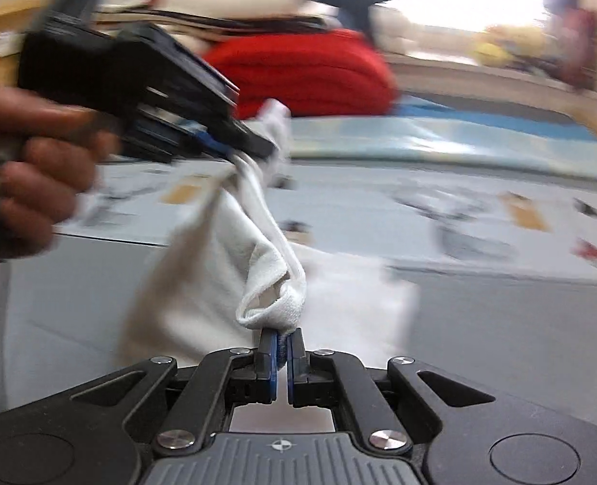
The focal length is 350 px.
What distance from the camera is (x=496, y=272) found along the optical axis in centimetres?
40.8

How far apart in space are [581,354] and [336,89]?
2.735ft

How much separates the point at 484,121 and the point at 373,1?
19.33 inches

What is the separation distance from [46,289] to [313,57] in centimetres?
80.7

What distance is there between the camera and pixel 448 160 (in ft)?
2.28

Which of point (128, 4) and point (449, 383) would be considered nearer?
point (449, 383)

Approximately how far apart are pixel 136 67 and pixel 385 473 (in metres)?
0.19

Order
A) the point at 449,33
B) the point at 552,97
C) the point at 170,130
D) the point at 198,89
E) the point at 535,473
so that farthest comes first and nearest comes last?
the point at 449,33 → the point at 552,97 → the point at 170,130 → the point at 198,89 → the point at 535,473

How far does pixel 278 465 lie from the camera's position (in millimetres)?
51

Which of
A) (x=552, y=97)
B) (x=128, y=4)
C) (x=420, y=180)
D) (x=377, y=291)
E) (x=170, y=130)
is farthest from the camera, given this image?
(x=552, y=97)

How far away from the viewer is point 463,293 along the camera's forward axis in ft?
1.25

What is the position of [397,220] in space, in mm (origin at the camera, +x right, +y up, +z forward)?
(148, 34, 526)

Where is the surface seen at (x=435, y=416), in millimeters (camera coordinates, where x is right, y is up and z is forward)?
(28, -35, 63)

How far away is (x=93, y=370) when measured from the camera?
0.31m

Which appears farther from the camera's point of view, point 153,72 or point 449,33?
point 449,33

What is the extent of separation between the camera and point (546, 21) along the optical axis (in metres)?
1.22

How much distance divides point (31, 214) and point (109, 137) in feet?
0.21

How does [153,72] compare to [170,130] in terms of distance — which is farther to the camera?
[170,130]

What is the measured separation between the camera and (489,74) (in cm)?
116.5

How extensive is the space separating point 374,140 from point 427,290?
0.50 meters

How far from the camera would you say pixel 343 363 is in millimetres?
95

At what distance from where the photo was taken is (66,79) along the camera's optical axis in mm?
154

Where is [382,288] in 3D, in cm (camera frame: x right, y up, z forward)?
(9.3, -5.1, 39.2)
